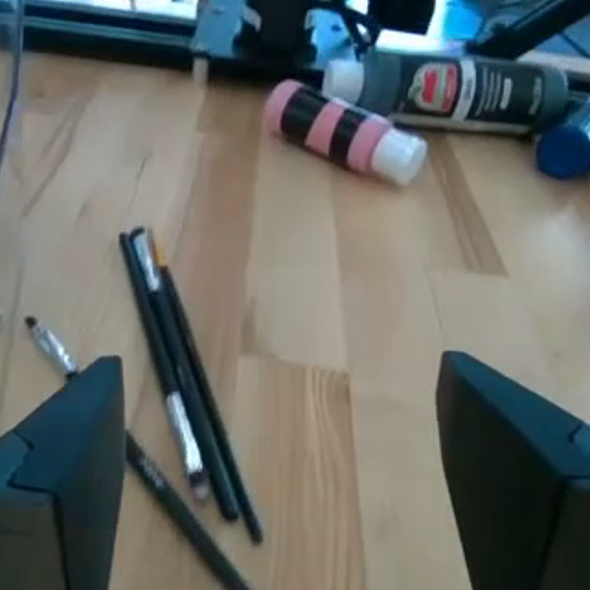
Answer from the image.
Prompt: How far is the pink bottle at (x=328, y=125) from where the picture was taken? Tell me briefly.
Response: Maybe 14.1 in.

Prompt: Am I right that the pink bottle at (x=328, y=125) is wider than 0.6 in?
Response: Yes

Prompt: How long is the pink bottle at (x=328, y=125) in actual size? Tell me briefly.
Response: Approximately 4.1 in.

